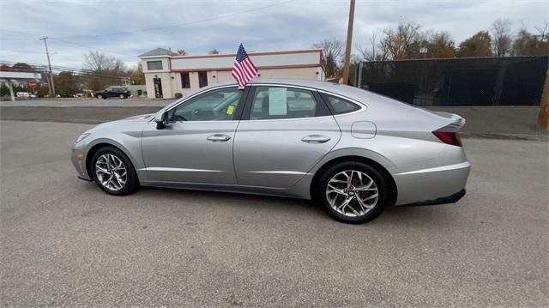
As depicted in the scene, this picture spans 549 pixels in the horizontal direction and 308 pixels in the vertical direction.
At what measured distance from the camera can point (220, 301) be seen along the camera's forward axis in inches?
77.9

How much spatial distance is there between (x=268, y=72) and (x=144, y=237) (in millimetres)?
27162

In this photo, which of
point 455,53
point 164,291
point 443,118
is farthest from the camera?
point 455,53

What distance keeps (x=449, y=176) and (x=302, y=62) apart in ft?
85.7

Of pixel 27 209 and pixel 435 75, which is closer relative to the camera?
pixel 27 209

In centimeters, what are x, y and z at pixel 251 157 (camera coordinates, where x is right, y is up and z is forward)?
(-26, -4, 315)

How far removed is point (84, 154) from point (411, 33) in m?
53.3

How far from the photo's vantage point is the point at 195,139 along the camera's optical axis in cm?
332

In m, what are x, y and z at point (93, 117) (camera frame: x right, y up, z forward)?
(-8.80, 1.79, 13.35)

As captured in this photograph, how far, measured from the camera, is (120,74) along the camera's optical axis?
243 feet

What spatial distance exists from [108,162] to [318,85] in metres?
3.00

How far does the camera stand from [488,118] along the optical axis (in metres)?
10.1

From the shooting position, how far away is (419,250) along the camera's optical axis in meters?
2.58

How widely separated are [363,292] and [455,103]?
1416cm

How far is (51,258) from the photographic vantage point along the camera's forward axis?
8.04 feet

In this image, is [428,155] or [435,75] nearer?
[428,155]

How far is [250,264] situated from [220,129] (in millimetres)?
1569

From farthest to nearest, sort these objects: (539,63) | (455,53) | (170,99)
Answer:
(455,53) → (170,99) → (539,63)

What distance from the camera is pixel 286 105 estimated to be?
3180mm

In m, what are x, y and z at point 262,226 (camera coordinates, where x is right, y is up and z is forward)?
(-0.14, -0.79, 2.99)

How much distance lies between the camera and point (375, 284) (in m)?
2.14

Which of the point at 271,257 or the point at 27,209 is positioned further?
the point at 27,209

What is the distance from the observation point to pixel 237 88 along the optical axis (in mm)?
3389
